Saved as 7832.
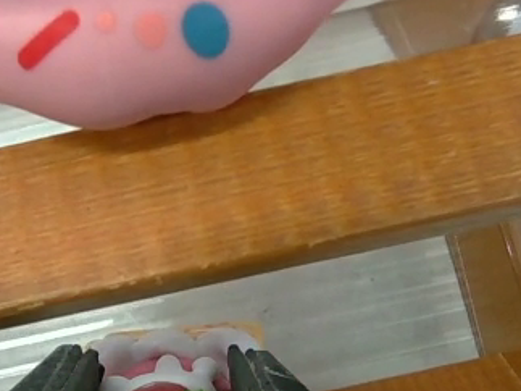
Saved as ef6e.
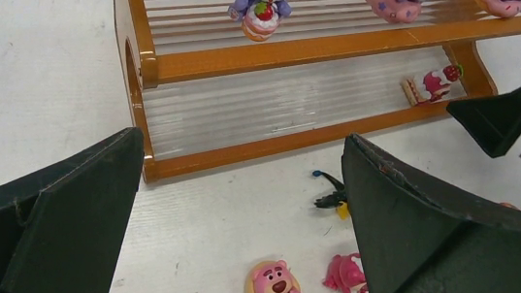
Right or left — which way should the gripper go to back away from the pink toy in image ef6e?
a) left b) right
a) left
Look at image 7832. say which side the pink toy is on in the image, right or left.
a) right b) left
b) left
